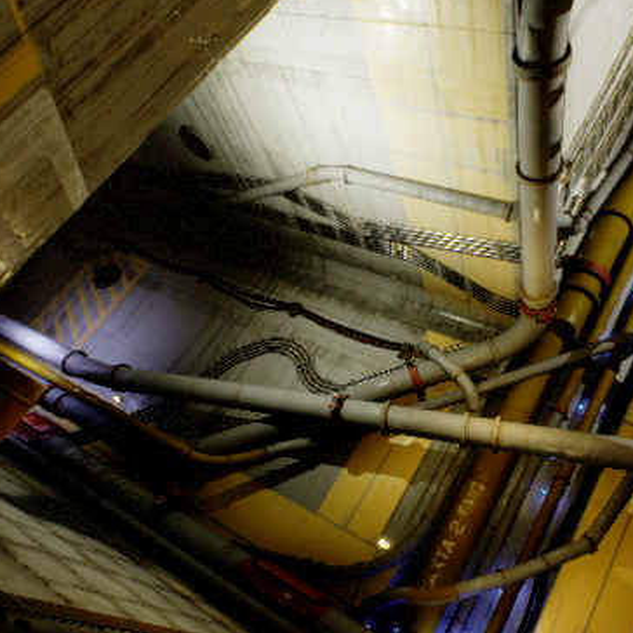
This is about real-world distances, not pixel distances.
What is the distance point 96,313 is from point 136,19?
13.9 meters

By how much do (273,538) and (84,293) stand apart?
9.33m

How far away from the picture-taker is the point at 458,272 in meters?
10.8

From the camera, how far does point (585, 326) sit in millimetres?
11094

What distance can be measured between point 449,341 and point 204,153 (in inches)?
260

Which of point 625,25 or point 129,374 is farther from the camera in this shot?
point 129,374

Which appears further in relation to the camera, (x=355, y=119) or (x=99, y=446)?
(x=99, y=446)

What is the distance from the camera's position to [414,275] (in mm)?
11796

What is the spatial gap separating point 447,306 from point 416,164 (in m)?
3.63

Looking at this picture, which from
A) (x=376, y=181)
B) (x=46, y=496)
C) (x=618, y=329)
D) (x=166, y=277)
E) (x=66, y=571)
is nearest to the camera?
(x=66, y=571)

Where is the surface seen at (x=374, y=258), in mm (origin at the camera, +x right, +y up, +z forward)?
(1329, 1193, 12202)

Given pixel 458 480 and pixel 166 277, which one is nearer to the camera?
pixel 458 480

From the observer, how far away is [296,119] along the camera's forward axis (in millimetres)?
10152

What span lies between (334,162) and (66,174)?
8038mm

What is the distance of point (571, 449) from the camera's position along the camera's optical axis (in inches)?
320

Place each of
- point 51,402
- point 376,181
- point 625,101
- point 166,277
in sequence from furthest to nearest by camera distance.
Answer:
point 166,277 → point 51,402 → point 625,101 → point 376,181

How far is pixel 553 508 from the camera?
8.81 metres

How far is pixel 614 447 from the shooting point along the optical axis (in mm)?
7876

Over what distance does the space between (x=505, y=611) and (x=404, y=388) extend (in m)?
4.26

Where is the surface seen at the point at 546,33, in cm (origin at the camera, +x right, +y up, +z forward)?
(239, 285, 582)

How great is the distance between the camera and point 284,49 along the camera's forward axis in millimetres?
9060

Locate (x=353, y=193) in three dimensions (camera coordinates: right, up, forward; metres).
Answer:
(0.78, 2.24, 10.84)

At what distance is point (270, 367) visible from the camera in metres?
12.6
